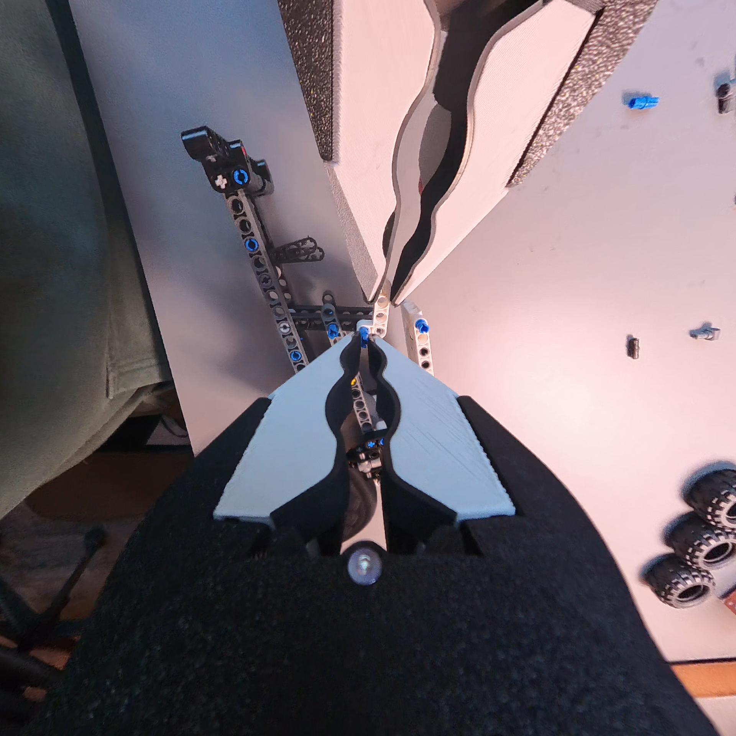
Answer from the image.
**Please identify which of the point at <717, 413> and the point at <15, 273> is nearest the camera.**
point at <15, 273>

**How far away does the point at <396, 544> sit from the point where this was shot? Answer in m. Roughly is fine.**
0.29

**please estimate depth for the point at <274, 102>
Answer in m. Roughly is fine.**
0.17

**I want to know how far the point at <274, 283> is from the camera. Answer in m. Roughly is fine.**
0.15

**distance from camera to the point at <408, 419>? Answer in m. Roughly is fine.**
0.09

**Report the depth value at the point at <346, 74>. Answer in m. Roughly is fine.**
0.08

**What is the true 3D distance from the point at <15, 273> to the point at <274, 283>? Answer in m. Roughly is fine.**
0.12

